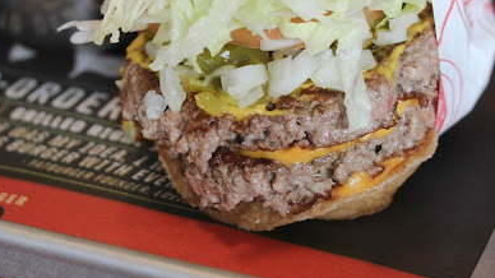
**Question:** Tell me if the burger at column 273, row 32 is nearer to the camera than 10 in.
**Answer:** nope

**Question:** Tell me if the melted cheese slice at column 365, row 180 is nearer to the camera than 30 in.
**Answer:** yep

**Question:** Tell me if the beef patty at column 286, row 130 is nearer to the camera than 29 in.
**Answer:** yep

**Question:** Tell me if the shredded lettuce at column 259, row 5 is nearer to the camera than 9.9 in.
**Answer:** nope

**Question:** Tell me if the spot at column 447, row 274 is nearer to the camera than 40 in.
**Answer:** yep

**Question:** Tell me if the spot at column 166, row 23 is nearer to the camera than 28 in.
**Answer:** yep

